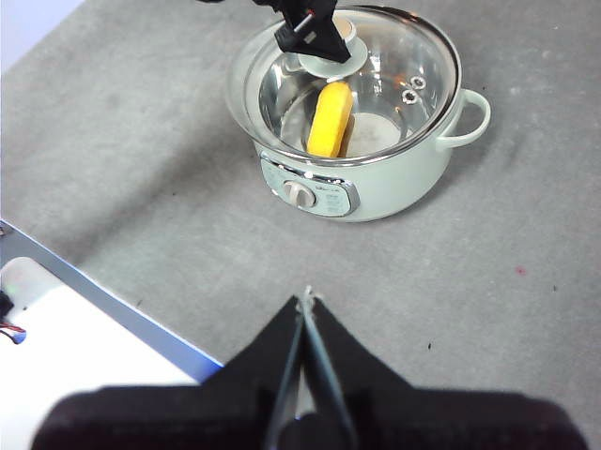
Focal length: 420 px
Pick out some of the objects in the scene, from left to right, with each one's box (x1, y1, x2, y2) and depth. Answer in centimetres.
- white electric cooking pot: [227, 7, 491, 222]; 51.6 cm
- yellow oblong object: [307, 82, 353, 158]; 51.0 cm

